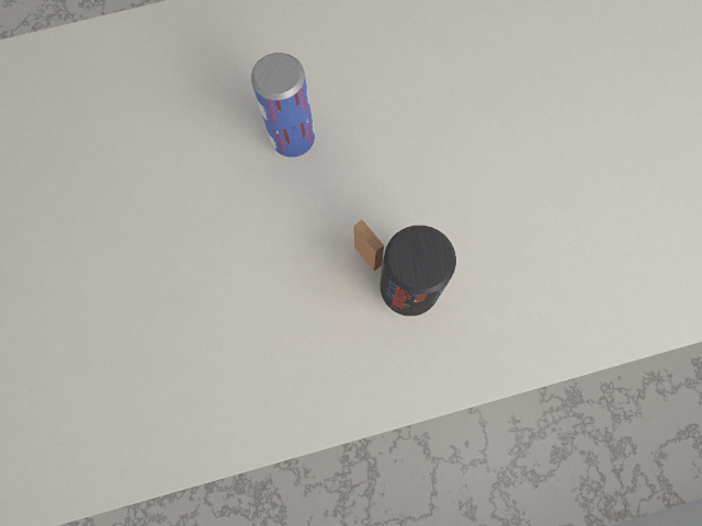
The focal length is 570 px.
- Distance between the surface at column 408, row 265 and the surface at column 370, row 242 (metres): 0.065
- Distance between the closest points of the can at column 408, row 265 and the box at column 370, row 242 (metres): 0.007
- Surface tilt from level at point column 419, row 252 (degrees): 0
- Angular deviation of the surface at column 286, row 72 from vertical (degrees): 90
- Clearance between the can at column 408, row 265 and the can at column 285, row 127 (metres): 0.169
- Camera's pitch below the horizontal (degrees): 75
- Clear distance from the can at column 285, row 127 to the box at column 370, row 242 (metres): 0.128
